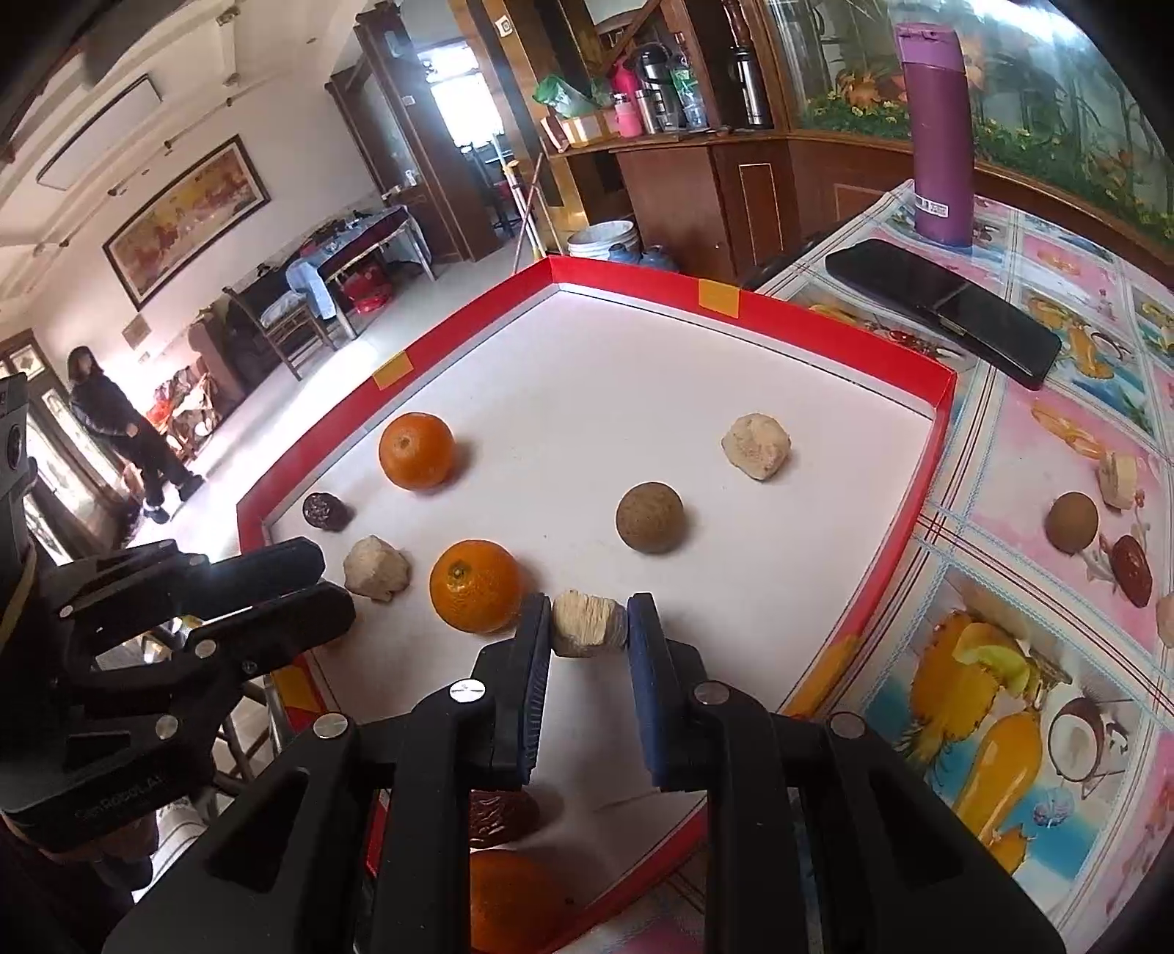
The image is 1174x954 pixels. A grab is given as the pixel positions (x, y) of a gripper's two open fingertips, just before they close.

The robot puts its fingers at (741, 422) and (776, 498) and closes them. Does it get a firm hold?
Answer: Yes

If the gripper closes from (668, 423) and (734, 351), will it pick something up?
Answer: No

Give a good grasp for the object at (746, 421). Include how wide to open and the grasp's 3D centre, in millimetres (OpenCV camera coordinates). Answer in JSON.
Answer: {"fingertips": [[725, 407], [806, 511]], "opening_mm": 60, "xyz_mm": [68, -13, 161]}

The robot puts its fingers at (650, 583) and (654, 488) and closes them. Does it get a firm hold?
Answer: Yes

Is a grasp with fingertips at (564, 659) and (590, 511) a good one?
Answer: No

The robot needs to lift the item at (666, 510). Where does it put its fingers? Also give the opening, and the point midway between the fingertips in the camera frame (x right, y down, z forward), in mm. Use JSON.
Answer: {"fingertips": [[591, 547], [715, 517]], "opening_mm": 44, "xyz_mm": [24, 14, 153]}

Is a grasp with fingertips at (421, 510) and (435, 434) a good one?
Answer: Yes

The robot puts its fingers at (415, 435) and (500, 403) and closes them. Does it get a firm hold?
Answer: No

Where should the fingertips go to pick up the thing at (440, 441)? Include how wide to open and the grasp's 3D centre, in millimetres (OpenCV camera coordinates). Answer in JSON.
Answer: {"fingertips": [[385, 492], [474, 461]], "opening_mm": 47, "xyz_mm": [-70, -6, 195]}

